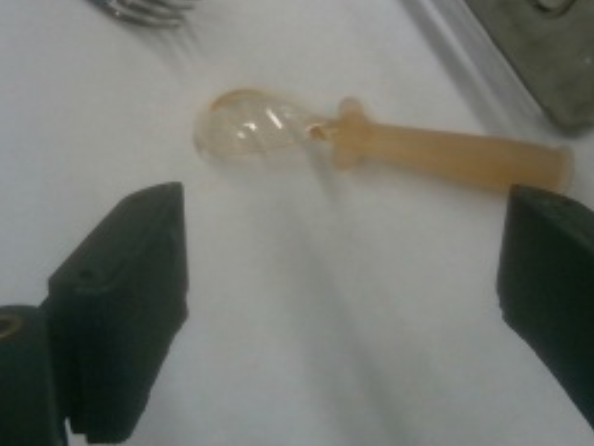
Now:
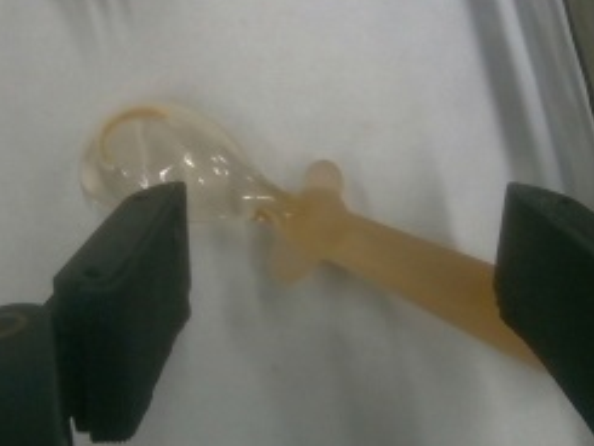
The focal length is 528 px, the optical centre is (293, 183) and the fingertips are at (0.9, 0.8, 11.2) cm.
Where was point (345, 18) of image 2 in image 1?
[333, 25]
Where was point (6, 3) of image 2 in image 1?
[124, 59]
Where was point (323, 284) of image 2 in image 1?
[365, 170]
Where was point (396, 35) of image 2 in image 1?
[366, 29]
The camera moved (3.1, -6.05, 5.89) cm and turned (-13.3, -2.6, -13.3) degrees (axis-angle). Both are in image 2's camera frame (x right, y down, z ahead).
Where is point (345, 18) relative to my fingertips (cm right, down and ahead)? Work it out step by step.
Match in image 1: (333, 25)
Lens distortion: small
With the camera's turn undone = (333, 25) rotated by (13.3, 2.6, 13.3) degrees = (417, -103)
Parallax in y = -103 - 18 = -121 px
Pixels from centre = -103 - 183 = -286 px
Depth = (focal length * move down - pixels from centre * move ahead) / parallax = (528 * (-6.05) - (-286) * 5.89) / (-121) = (-3194.4 - (-1684.54)) / (-121) = -1509.86 / (-121) = 12.5 cm
Right of the camera = (x - centre x) * depth / focal length = (345 - 293) * 12.5 / 528 = 1.2 cm
Down from the camera = (y - centre y) * depth / focal length = (18 - 183) * 12.5 / 528 = -3.9 cm
From the fingertips = (right, down, depth) - fingertips = (1.2, -3.9, 12.5) - (0.9, 0.8, 11.2) = (0.3, -4.7, 1.3) cm
Is that point where the fingertips would close? no
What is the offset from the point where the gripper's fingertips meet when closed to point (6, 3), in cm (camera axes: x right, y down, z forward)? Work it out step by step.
Match in image 1: (124, 59)
Lens distortion: small
With the camera's turn undone = (124, 59) rotated by (13.3, 2.6, 13.3) degrees = (186, -114)
Parallax in x = 186 - 6 = 180 px
Pixels from centre = 186 - 293 = -107 px
Depth = (focal length * move right - pixels from centre * move ahead) / parallax = (528 * 3.1 - (-107) * 5.89) / 180 = (1636.8 - (-630.23)) / 180 = 2267.03 / 180 = 12.6 cm
Right of the camera = (x - centre x) * depth / focal length = (6 - 293) * 12.6 / 528 = -6.8 cm
Down from the camera = (y - centre y) * depth / focal length = (3 - 183) * 12.6 / 528 = -4.3 cm
From the fingertips = (right, down, depth) - fingertips = (-6.8, -4.3, 12.6) - (0.9, 0.8, 11.2) = (-7.7, -5.1, 1.4) cm
Is that point where the fingertips would close? no
